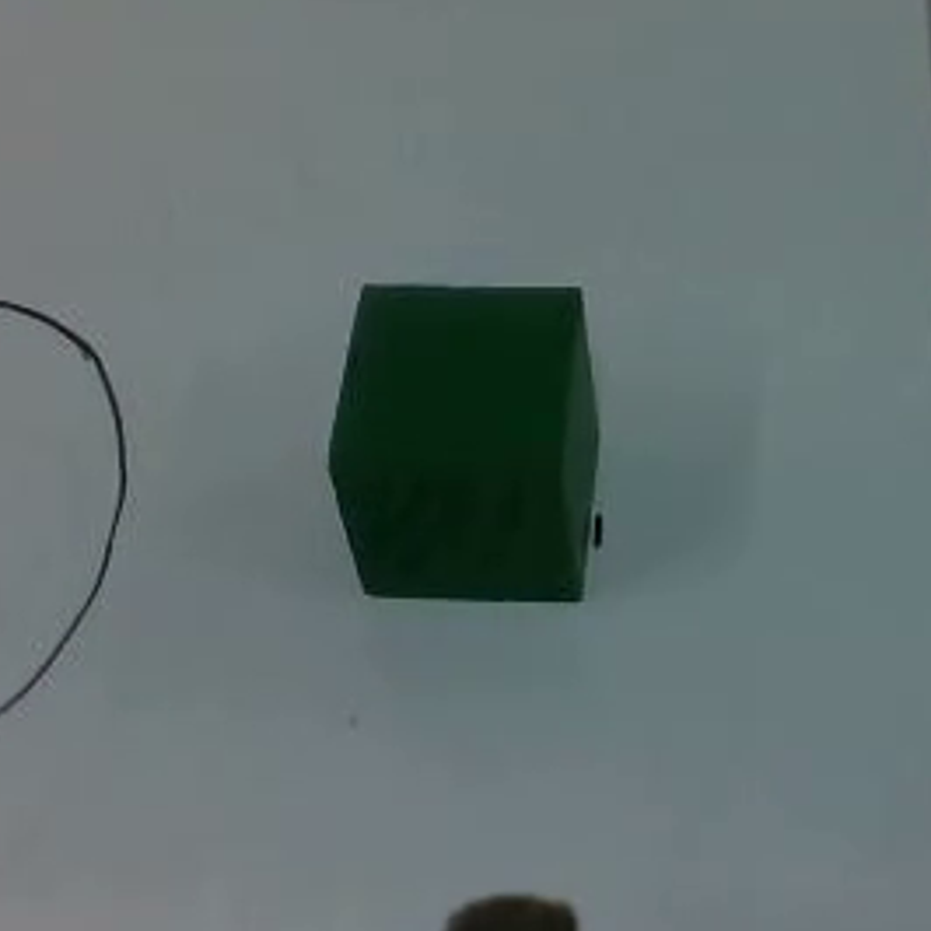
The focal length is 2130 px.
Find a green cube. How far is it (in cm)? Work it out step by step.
Position in the image: (467, 439)
Endpoints: (463, 288), (463, 596)
Apparent size = 596 − 288 = 308 px
Actual size ≈ 6.7 cm
Depth = focal length × actual size / apparent size = 2130 × 6.7 / 308 = 46.3 cm
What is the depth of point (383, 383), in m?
0.44
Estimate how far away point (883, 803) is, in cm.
42.9
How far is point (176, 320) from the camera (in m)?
0.53
